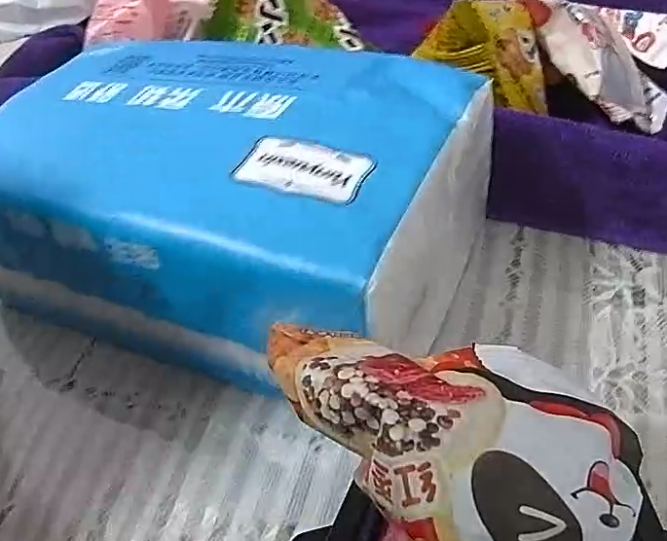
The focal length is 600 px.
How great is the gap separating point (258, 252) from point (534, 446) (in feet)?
0.19

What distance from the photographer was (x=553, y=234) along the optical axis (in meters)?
0.18

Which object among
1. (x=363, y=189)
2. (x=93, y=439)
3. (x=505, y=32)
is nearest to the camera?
(x=363, y=189)

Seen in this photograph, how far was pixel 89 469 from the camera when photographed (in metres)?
0.14

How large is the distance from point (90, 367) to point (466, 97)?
0.421 ft

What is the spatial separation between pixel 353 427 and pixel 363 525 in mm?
18

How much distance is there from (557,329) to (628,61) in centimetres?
12.5

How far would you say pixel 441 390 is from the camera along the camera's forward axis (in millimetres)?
85

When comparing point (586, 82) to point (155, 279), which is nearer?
point (155, 279)

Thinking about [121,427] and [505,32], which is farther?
[505,32]

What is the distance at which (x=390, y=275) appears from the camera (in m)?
0.11

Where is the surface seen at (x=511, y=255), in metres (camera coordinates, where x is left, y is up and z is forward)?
(-0.054, 0.005, 0.179)

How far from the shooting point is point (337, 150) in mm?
124

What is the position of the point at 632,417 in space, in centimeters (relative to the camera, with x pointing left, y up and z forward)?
(-7.3, -3.7, 13.3)

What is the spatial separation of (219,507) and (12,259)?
0.09 m

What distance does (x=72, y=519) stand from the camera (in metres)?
0.13

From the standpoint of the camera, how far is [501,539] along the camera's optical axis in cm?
7.0

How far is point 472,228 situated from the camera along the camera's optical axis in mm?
174

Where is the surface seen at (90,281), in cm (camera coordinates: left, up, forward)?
(6.3, -0.1, 14.4)

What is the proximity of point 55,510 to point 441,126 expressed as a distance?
13.3 cm

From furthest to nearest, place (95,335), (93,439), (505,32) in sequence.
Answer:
(505,32) → (95,335) → (93,439)

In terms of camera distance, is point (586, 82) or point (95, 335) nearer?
point (95, 335)

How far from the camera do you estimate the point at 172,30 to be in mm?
258
